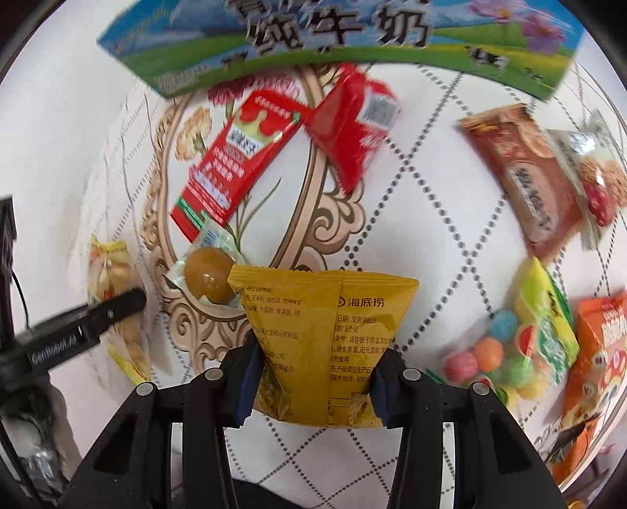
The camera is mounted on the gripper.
Operator: wrapped brown egg visible?
Robot: Yes.
Operator: What is the true 3D distance from the dark-yellow pouch at (317, 336) to pixel (461, 379) in inches?
Robot: 2.9
Operator: Locate a red packet with one point.
Robot: (349, 121)
Operator: How far does pixel (491, 371) lie from the point of view of this shot in inches?
Robot: 3.3
Operator: Is pixel (234, 374) further away from the camera than pixel (203, 106)?
Robot: No.
